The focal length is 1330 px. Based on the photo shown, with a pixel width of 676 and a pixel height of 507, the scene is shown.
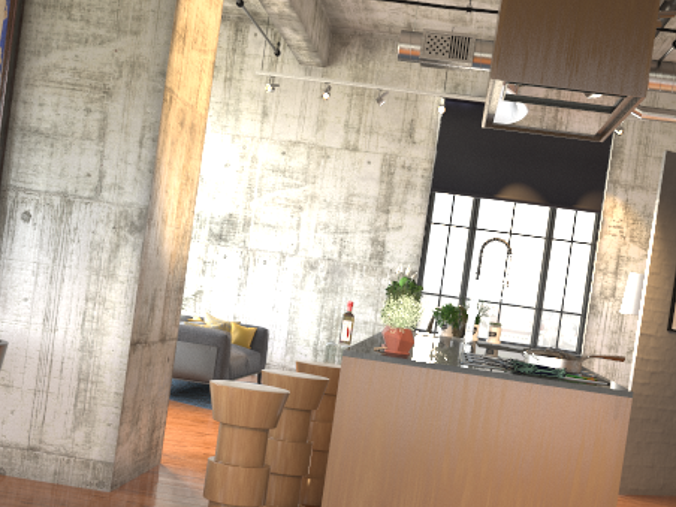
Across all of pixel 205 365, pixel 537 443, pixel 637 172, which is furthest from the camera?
pixel 637 172

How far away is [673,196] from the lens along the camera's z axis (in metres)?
12.1

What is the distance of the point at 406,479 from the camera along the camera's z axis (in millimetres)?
5702

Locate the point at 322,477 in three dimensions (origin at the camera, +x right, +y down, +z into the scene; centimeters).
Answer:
(-11, 156, 914)

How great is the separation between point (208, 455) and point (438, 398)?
17.6 feet

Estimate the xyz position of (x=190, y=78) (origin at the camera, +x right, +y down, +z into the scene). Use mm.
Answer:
(-1027, -1214, 9263)

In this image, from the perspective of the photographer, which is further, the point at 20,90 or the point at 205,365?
the point at 205,365

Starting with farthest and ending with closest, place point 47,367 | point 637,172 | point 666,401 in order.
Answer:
point 637,172 → point 666,401 → point 47,367

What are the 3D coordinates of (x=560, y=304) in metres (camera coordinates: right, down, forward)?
(3.23, 0.75, 19.42)

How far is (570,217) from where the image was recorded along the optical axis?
63.8 feet

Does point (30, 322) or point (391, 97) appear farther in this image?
point (391, 97)

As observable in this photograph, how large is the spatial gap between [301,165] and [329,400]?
1083 cm

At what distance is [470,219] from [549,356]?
13.5 metres

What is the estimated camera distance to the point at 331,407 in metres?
9.15

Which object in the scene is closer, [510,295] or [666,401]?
[666,401]

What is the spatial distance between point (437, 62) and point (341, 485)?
10212 millimetres

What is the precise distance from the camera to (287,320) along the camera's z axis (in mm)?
19648

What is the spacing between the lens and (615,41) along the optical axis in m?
5.76

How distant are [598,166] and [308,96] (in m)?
4.35

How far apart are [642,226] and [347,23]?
515 cm

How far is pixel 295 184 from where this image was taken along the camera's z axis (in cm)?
1970

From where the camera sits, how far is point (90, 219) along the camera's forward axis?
8543 millimetres

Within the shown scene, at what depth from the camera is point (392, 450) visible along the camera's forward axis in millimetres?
5713
